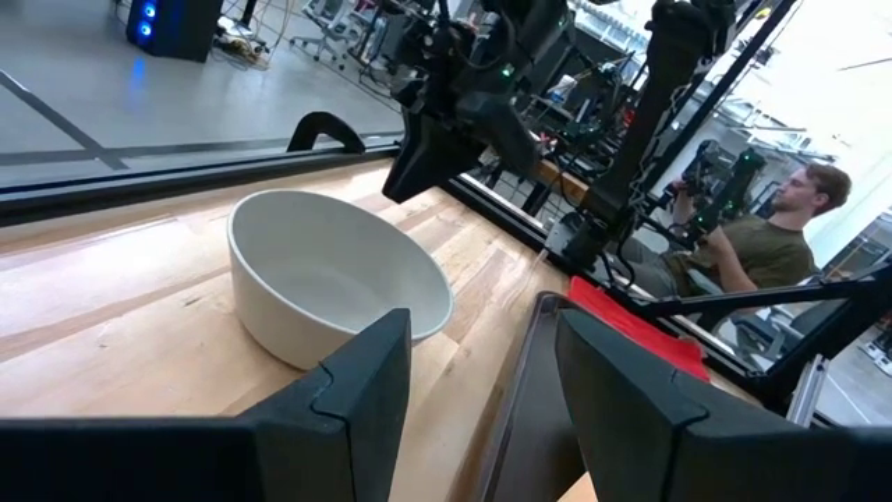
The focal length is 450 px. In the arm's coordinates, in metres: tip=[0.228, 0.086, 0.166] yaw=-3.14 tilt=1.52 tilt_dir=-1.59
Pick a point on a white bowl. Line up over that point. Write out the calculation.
White bowl: pixel (329, 267)
Spot straight below the gripper: below the image
Offset right in the image ≈ -0.057 m
Offset up in the image ≈ 0.270 m
Image right, in the arm's axes = (cos(yaw), sin(yaw)) = (cos(-3.14), sin(-3.14)) = (-1.000, -0.002)
Image up, in the arm's axes = (-sin(yaw), cos(yaw)) = (0.002, -1.000)
Move = offset right × image right + offset up × image up = -0.057 × (-1.000, -0.002) + 0.270 × (0.002, -1.000) = (0.058, -0.270) m
Goal = tip + move = (0.228, 0.086) + (0.058, -0.270) = (0.286, -0.184) m
Length of the move = √(0.058² + (-0.270)²) = 0.276 m
Lined up to begin with (within 0.02 m)? 0.276 ≥ 0.02, so no
